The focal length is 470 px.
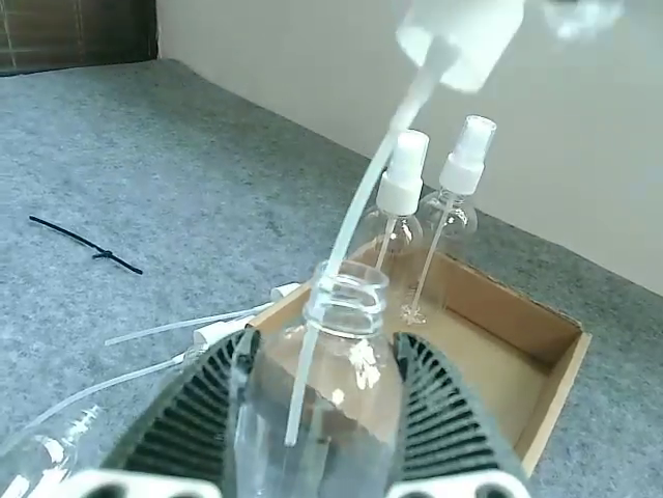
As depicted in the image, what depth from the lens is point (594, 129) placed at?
15.66 inches

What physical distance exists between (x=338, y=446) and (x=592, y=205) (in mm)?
399

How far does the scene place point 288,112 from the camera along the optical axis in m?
0.593

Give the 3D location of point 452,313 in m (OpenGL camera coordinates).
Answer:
(0.081, -0.047, -0.345)

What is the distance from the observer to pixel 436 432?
0.290 ft

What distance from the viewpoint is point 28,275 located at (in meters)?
0.309

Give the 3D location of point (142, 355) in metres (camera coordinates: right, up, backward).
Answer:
(-0.117, -0.062, -0.273)

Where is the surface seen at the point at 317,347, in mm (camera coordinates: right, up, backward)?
(-6, -22, -107)

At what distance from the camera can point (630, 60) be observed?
36.4cm

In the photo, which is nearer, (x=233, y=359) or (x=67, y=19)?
(x=233, y=359)

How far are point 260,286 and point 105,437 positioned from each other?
0.451 ft

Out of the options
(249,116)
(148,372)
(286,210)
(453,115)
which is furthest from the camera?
(249,116)

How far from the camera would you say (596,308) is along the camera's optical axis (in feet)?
1.255

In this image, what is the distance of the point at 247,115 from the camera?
0.582 m

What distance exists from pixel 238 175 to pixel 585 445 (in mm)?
360

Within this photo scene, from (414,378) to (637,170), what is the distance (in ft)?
1.242

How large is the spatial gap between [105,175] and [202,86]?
26.2cm

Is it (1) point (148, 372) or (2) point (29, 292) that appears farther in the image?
(2) point (29, 292)

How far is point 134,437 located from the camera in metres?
0.080

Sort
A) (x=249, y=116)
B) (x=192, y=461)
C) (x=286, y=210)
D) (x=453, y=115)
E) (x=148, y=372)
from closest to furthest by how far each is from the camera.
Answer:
(x=192, y=461) → (x=148, y=372) → (x=286, y=210) → (x=453, y=115) → (x=249, y=116)

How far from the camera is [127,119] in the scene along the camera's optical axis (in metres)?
0.518

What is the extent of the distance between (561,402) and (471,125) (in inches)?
6.11

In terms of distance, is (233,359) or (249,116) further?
(249,116)
